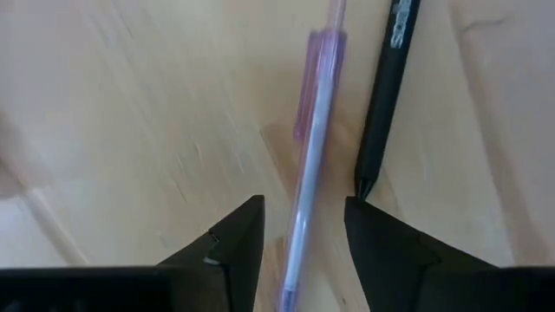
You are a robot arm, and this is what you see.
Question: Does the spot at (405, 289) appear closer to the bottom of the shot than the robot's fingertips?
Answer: Yes.

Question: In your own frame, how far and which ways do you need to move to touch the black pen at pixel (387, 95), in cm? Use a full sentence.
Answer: The hand-frame displacement from the fingertips to the black pen at pixel (387, 95) is 3.5 cm to the right, 4.0 cm up and 2.3 cm forward.

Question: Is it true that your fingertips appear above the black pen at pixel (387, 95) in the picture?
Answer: No.

